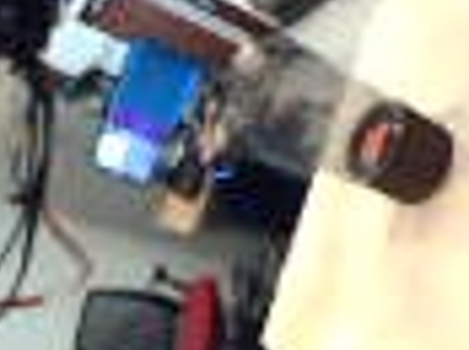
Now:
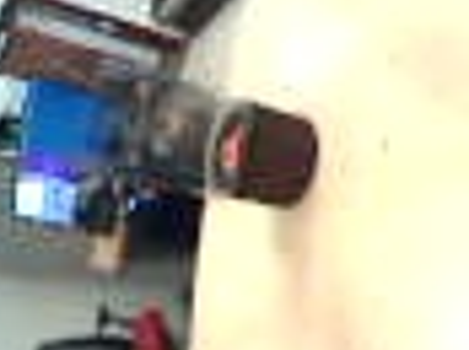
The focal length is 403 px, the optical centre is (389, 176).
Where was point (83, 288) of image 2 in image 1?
[150, 244]
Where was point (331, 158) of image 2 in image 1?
[458, 165]
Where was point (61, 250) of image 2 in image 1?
[137, 204]
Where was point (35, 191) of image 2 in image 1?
[118, 144]
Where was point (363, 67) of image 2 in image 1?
out of view
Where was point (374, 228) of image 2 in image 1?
out of view
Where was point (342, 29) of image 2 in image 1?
out of view
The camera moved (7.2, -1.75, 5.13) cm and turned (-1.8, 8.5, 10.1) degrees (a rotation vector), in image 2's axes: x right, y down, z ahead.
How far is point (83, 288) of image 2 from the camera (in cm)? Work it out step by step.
Same point in image 1: (150, 244)
Lens distortion: too large to triangulate
Estimated depth: about 213.1 cm
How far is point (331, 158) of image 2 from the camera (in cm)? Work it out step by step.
Same point in image 1: (458, 165)
Lens distortion: small
With the camera's turn undone = (458, 165) rotated by (1.8, -8.5, -10.1) degrees = (394, 146)
Disparity in x = 394 - 331 = 63 px
Pixels from centre = 394 - 389 = 5 px
Depth = (focal length * move right - pixels from centre * move ahead) / disparity = (403 * 7.2 - 5 * 5.13) / 63 = (2901.6 - 25.65) / 63 = 2875.95 / 63 = 45.6 cm
